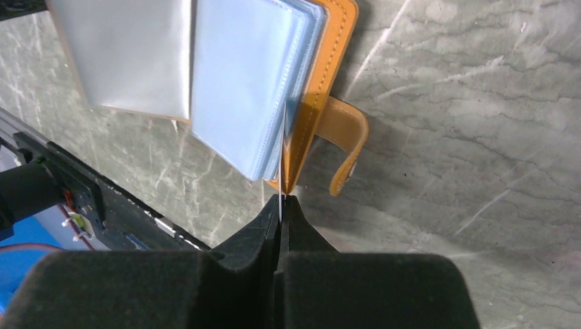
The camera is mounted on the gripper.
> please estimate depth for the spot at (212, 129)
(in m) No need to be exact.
0.17
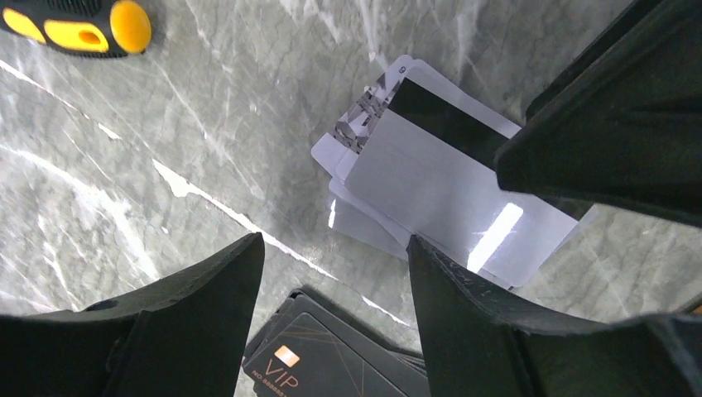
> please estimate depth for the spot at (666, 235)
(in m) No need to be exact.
0.14
